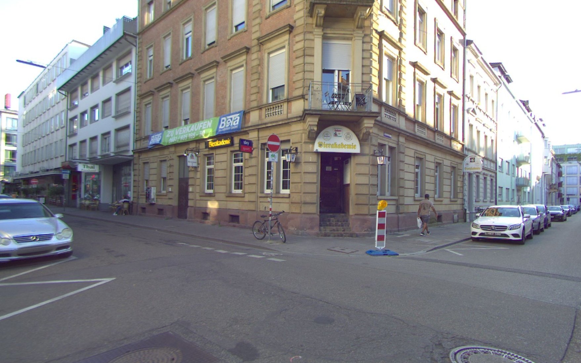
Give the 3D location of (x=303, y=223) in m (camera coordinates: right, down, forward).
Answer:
(0.48, 1.55, 12.53)

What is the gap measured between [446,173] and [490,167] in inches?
479

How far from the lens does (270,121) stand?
13652 mm

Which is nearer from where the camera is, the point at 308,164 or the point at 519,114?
the point at 308,164

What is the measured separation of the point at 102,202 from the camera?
93.1 ft

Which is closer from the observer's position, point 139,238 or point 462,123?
point 139,238

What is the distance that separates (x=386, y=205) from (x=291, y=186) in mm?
4428

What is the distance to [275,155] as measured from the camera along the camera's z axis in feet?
45.6

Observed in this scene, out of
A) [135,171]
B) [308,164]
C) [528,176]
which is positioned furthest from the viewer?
[528,176]

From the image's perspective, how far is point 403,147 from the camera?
1539 cm

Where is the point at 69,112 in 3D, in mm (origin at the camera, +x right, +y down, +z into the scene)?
(-23820, -7129, 35886)

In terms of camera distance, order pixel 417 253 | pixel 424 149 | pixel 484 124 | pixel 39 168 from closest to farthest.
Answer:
pixel 417 253 < pixel 424 149 < pixel 484 124 < pixel 39 168

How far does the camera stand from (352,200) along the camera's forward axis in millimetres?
12766

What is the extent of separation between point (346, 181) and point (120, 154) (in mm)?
17425

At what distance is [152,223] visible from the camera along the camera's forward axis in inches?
653

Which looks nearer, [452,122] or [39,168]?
[452,122]

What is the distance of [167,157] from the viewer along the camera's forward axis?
2019cm

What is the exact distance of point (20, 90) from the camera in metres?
55.9

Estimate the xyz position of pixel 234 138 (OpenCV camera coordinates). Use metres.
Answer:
(-2.67, -1.99, 15.75)

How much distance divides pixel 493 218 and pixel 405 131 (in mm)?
5155

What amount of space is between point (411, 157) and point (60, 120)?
3977cm

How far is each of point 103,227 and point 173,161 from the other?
591 cm

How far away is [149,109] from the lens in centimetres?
2219
